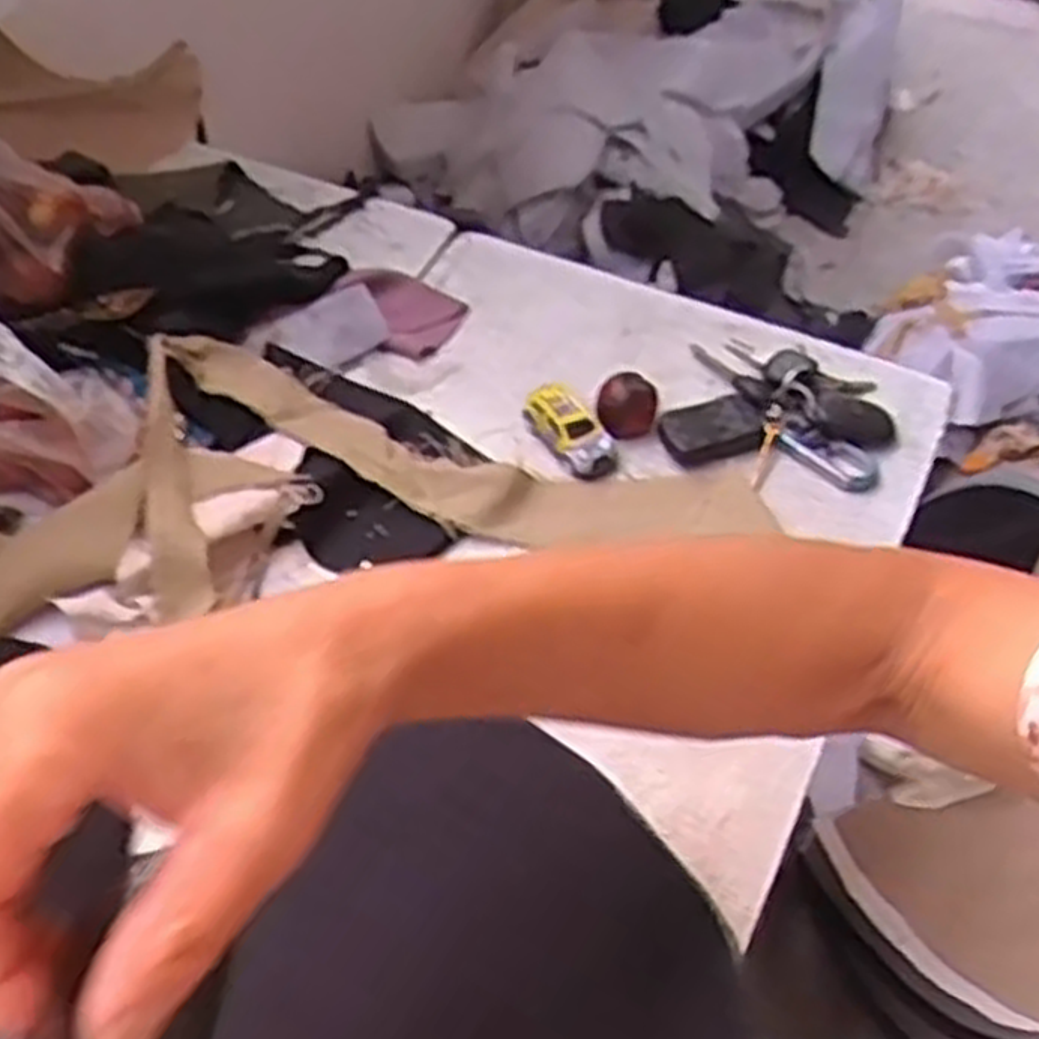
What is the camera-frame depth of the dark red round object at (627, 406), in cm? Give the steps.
Edge pixels: (627, 370), (627, 441)
Actual size parallel to the image plane ≈ 4.0 cm
Size in the image = 441 − 370 = 71 px
Focal length ≈ 1150 px
Distance from the camera = focal length × actual size / size in the image = 1150 × 4.0 / 71 = 64.8 cm
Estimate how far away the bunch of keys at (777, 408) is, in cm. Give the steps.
Edge pixels: (665, 413), (892, 447)
Actual size parallel to the image plane ≈ 13.1 cm
Size in the image = √((892 − 665)² + (447 − 413)²) = 230 px
Distance from the camera = focal length × actual size / size in the image = 1150 × 13.1 / 230 = 65.5 cm
